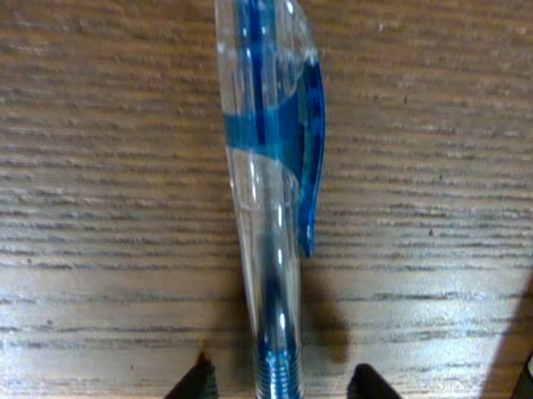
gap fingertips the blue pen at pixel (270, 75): 65 millimetres.
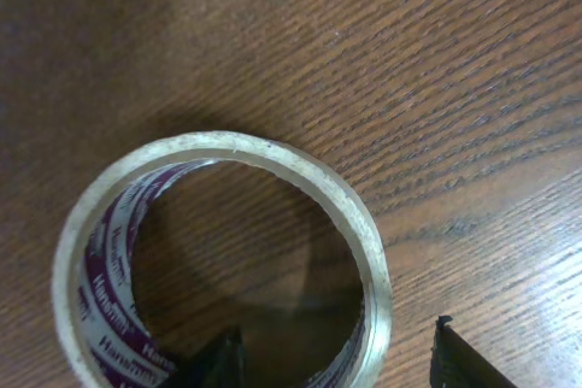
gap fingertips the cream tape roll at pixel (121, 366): 68 millimetres.
